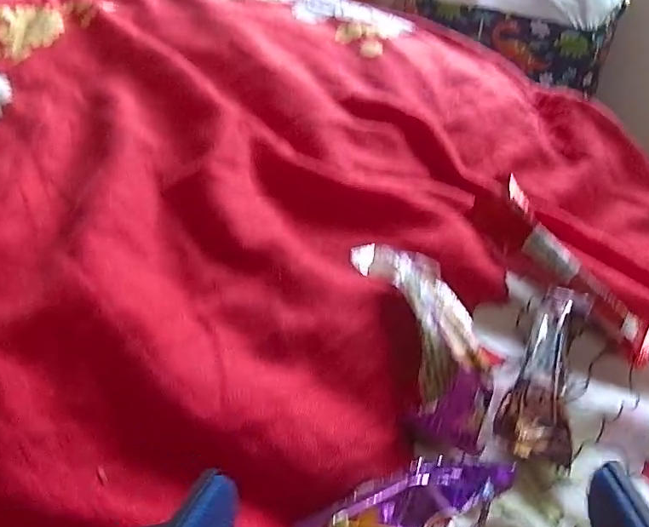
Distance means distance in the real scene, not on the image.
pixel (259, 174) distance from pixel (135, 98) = 0.104m
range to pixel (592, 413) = 0.171m
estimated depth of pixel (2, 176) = 0.225m
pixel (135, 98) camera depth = 0.277m
